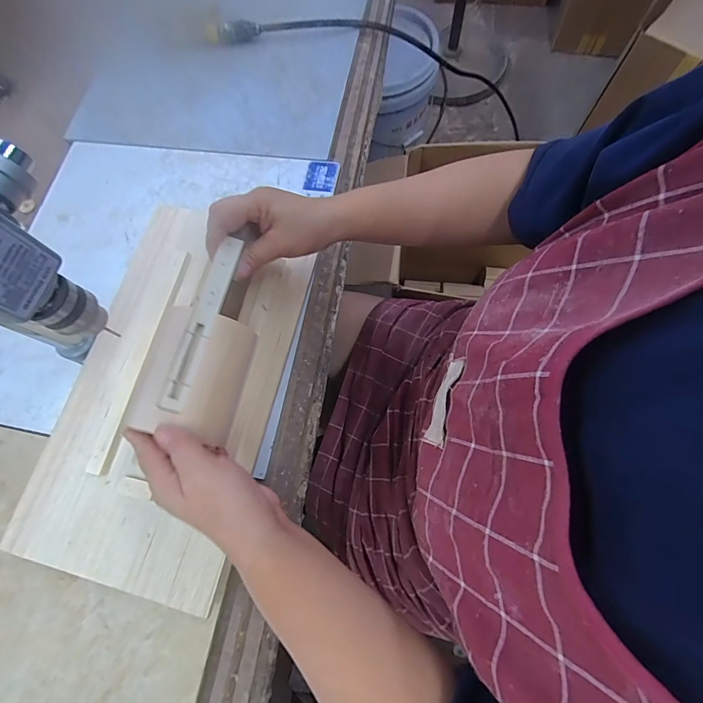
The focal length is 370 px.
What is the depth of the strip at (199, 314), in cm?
29.6
